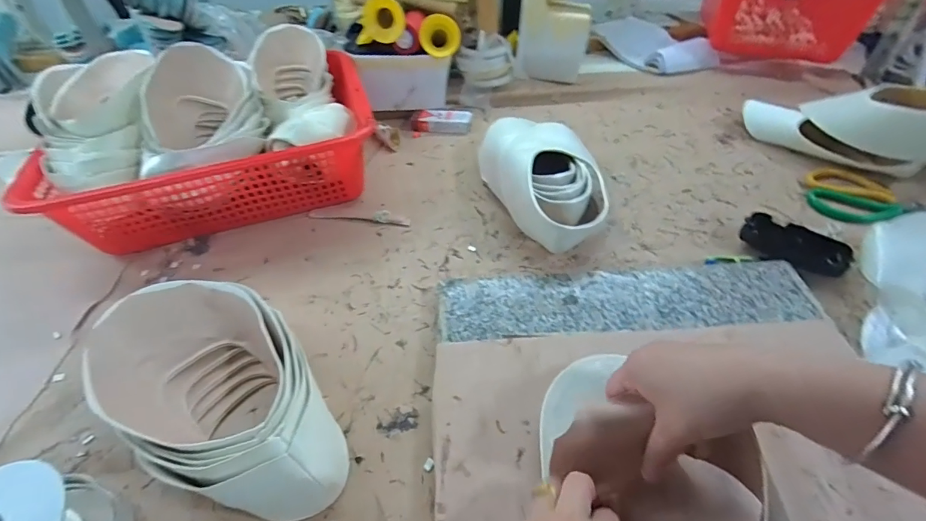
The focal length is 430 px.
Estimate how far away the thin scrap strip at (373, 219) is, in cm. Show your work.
Edges: (309, 214), (410, 223)
Physical size ≈ 14.3 cm
Apparent size = √((410 − 309)² + (223 − 214)²) = 101 px
Distance = focal length × physical size ÷ apparent size = 430 × 14.3 ÷ 101 = 60.9 cm
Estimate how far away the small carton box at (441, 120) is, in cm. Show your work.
Edges: (411, 120), (471, 123)
Physical size ≈ 10.8 cm
Apparent size = √((471 − 411)² + (123 − 120)²) = 60 px
Distance = focal length × physical size ÷ apparent size = 430 × 10.8 ÷ 60 = 77.4 cm
